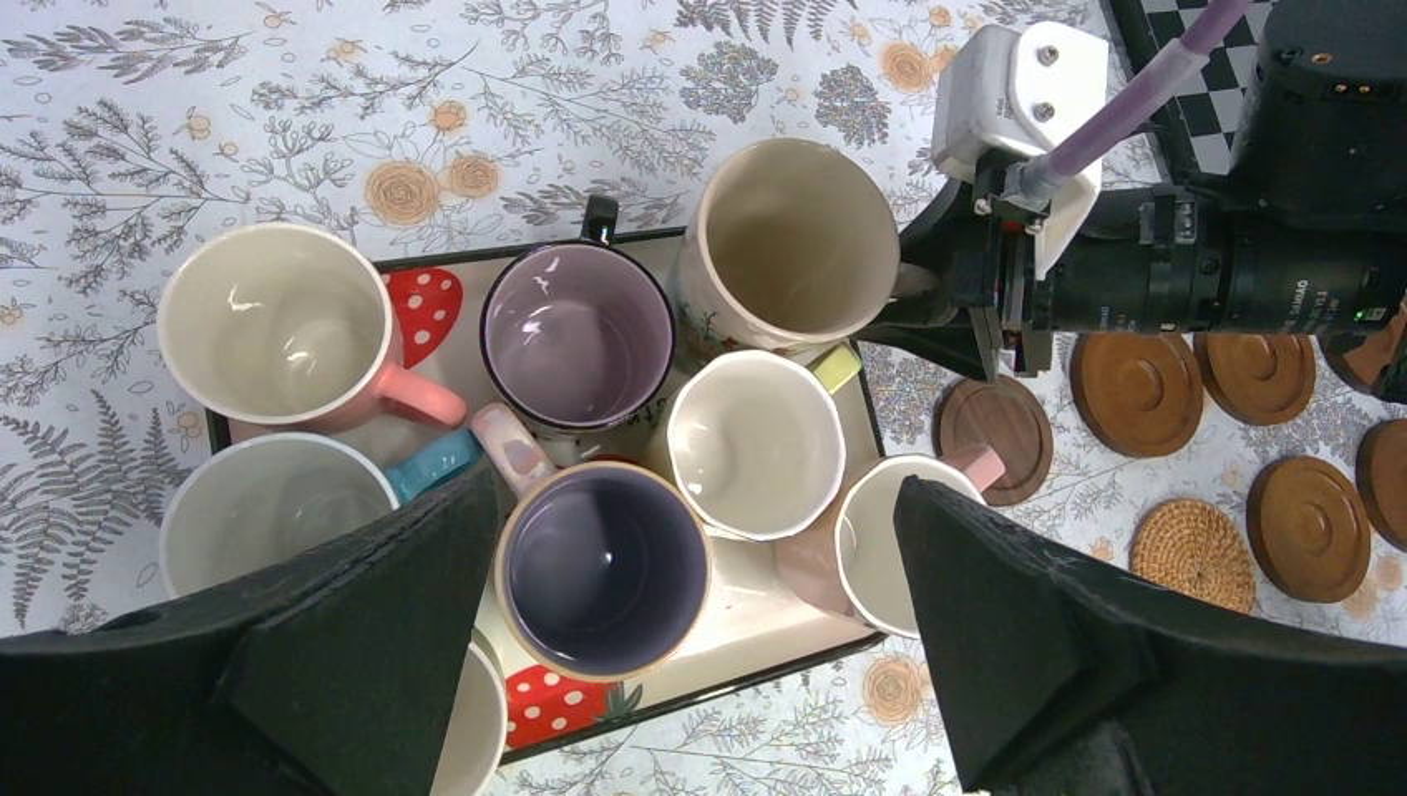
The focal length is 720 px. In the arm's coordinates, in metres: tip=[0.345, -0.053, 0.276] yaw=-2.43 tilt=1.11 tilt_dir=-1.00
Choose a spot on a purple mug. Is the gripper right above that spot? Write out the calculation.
Purple mug: pixel (603, 559)
Where the gripper would land: (596, 530)
Offset right in the picture: about 0.005 m
Offset up in the picture: about -0.013 m
Picture right, in the arm's axes = (cos(yaw), sin(yaw)) = (cos(-2.43), sin(-2.43)) = (-0.757, -0.653)
Picture up, in the arm's axes = (-sin(yaw), cos(yaw)) = (0.653, -0.757)
Move = offset right * picture right + offset up * picture up = 0.005 * (-0.757, -0.653) + (-0.013) * (0.653, -0.757) = (-0.012, 0.007) m
Target = tip + move = (0.345, -0.053) + (-0.012, 0.007) = (0.333, -0.046) m
Distance to move = sqrt((-0.012)^2 + 0.007^2) = 0.014 m
Lined up (within 0.02 m)? 0.014 < 0.02, so yes
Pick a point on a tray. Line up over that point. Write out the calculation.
Tray: pixel (764, 637)
Where the gripper would land: (596, 530)
Offset right in the picture: about 0.108 m
Offset up in the picture: about -0.057 m
Picture right, in the arm's axes = (cos(yaw), sin(yaw)) = (cos(-2.43), sin(-2.43)) = (-0.757, -0.653)
Picture up, in the arm's axes = (-sin(yaw), cos(yaw)) = (0.653, -0.757)
Move = offset right * picture right + offset up * picture up = 0.108 * (-0.757, -0.653) + (-0.057) * (0.653, -0.757) = (-0.119, -0.027) m
Target = tip + move = (0.345, -0.053) + (-0.119, -0.027) = (0.226, -0.080) m
Distance to move = sqrt((-0.119)^2 + (-0.027)^2) = 0.122 m
Already lined up (within 0.02 m)? 0.122 >= 0.02, so no
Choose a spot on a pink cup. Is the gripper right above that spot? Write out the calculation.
Pink cup: pixel (276, 315)
Where the gripper would land: (596, 530)
Offset right in the picture: about -0.153 m
Offset up in the picture: about 0.101 m
Picture right, in the arm's axes = (cos(yaw), sin(yaw)) = (cos(-2.43), sin(-2.43)) = (-0.757, -0.653)
Picture up, in the arm's axes = (-sin(yaw), cos(yaw)) = (0.653, -0.757)
Move = offset right * picture right + offset up * picture up = -0.153 * (-0.757, -0.653) + 0.101 * (0.653, -0.757) = (0.182, 0.023) m
Target = tip + move = (0.345, -0.053) + (0.182, 0.023) = (0.527, -0.030) m
Distance to move = sqrt(0.182^2 + 0.023^2) = 0.183 m
Lined up (within 0.02 m)? 0.183 >= 0.02, so no
